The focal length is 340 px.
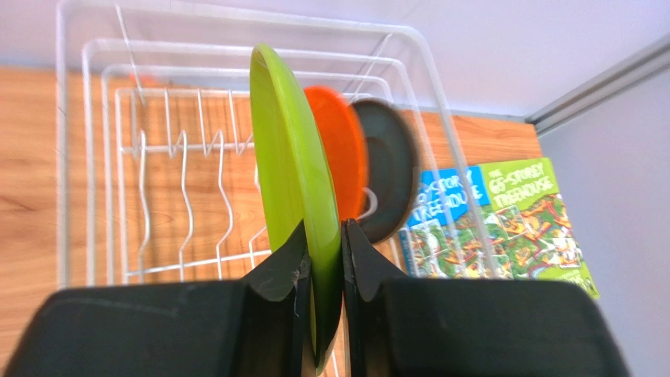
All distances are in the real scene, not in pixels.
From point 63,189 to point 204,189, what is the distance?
0.121 m

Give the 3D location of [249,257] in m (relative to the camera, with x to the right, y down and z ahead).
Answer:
(-0.079, 0.069, 0.330)

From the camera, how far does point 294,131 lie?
106mm

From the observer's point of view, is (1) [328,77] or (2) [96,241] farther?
(1) [328,77]

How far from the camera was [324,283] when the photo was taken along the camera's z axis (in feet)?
0.320

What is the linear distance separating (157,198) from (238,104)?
0.443 ft

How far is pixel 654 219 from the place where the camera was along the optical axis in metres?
0.442

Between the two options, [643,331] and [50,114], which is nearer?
[50,114]

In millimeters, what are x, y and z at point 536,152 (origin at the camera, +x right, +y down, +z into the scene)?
(326, -56, 530)

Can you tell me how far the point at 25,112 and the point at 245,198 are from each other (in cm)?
21.1

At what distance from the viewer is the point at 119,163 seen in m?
0.317

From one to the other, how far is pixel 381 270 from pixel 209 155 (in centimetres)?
30.2

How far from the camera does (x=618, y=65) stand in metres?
0.458

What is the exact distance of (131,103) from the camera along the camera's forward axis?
339 mm

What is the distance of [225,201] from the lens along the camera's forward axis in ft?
1.113

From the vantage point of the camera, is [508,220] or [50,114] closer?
[50,114]

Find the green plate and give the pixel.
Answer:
[287, 156]

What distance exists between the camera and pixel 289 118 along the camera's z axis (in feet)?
0.352
